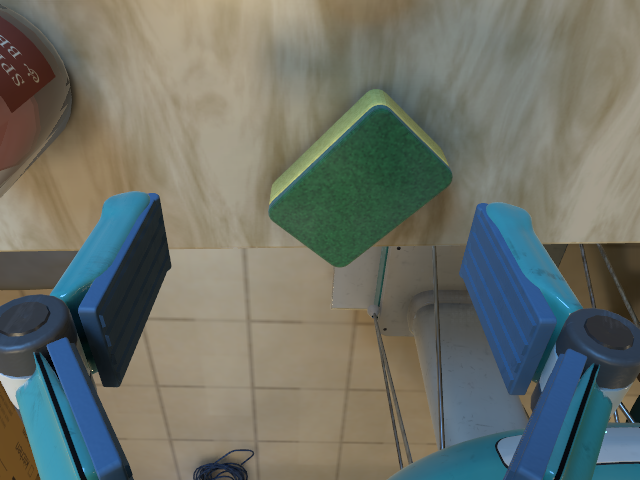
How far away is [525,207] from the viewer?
335 millimetres

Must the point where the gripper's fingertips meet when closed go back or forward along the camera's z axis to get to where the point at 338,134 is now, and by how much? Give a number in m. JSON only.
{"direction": "forward", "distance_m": 0.144}

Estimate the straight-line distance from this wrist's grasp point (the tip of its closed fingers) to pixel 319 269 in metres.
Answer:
1.199

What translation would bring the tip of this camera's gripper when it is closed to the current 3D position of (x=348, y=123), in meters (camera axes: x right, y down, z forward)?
(0.016, -0.065, 0.142)

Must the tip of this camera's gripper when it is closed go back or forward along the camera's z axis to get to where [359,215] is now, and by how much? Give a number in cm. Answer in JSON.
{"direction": "forward", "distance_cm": 16.3}

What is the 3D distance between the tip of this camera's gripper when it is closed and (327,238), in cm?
17.3

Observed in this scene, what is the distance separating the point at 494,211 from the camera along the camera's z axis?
129mm

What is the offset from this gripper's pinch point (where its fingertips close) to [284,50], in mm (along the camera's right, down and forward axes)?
(-19, -104, 137)

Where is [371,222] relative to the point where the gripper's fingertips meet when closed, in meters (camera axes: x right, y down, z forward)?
(0.031, -0.012, 0.166)

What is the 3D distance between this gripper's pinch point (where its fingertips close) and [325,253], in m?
0.180

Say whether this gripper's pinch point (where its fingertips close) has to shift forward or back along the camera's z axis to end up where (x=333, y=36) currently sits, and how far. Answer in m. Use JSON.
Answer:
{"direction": "forward", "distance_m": 0.133}

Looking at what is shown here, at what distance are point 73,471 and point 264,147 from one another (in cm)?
25.0

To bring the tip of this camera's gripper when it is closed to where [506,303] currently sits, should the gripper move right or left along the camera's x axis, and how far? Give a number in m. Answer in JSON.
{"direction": "right", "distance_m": 0.043}

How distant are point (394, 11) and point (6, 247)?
11.77 inches

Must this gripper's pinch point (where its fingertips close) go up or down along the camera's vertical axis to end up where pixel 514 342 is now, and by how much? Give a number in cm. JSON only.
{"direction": "down", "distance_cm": 2.1}

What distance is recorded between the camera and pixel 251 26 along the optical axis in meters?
0.266

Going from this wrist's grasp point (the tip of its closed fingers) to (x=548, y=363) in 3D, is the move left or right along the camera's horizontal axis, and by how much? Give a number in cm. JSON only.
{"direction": "right", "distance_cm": 4.8}

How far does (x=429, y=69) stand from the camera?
280 mm

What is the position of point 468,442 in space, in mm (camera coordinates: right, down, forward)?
(145, 198, 494)

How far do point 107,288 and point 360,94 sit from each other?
8.59 inches
